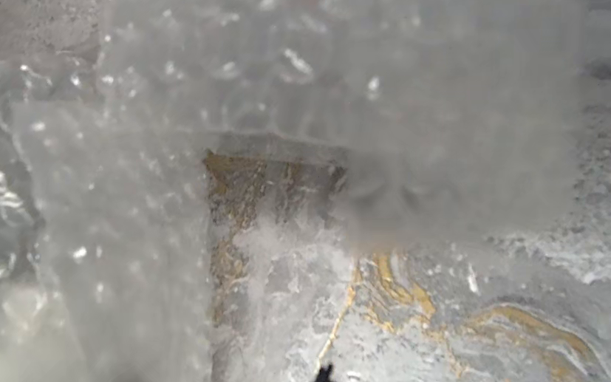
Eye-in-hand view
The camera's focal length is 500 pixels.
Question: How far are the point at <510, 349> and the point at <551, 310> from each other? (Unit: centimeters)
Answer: 1.6 centimeters

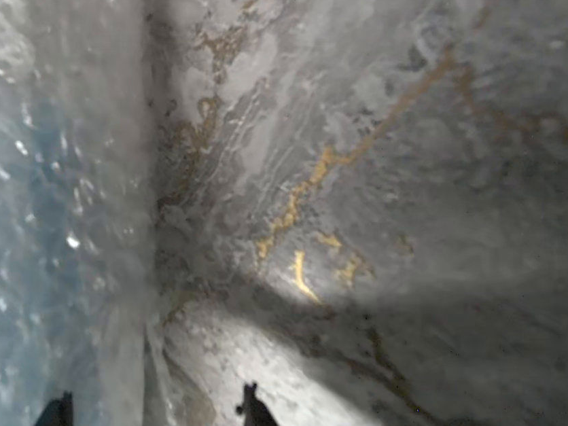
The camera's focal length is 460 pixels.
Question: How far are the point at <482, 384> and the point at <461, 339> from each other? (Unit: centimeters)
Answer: 0.8 centimeters

